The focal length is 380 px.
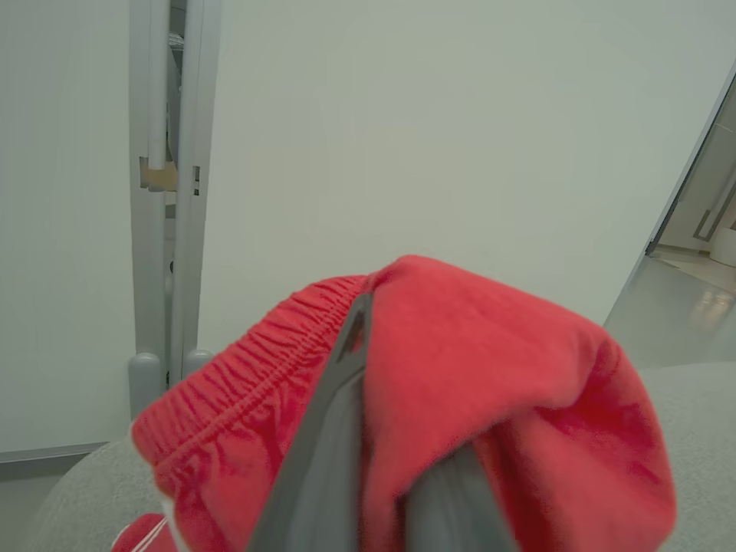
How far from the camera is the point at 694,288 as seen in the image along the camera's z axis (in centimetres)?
270.3

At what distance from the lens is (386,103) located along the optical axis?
0.488 meters

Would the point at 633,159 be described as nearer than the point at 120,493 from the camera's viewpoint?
No

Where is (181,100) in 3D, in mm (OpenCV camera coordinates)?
(-205, -193, 407)

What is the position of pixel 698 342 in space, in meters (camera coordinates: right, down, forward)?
(1.637, 0.329, 1.812)

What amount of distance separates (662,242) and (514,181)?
354.3 centimetres

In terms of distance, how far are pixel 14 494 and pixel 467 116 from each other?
2.769ft

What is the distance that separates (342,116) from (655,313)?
2.315 meters

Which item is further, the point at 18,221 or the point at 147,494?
the point at 18,221

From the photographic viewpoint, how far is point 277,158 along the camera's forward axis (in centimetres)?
46.7

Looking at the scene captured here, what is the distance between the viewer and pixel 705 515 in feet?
0.941

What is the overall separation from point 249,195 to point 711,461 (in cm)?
57.6

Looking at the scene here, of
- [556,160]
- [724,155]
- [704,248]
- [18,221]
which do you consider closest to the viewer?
[18,221]

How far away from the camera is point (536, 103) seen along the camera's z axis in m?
0.575

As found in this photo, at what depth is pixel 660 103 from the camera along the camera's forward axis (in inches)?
26.55

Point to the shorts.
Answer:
(491,384)

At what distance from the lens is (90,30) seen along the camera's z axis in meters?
0.348

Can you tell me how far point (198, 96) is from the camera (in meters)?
0.410
